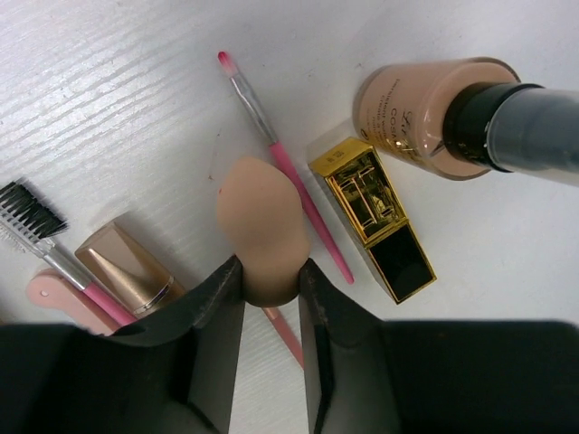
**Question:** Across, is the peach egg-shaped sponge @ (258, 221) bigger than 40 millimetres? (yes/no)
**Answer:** No

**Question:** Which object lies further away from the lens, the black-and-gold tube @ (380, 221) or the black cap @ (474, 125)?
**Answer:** black-and-gold tube

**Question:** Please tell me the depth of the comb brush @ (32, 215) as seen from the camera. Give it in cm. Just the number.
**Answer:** 13.2

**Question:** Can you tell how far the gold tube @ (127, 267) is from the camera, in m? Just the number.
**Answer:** 0.135

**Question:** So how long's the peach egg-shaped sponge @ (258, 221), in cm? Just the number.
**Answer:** 5.8

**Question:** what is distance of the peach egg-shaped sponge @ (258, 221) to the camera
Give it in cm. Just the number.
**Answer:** 12.8

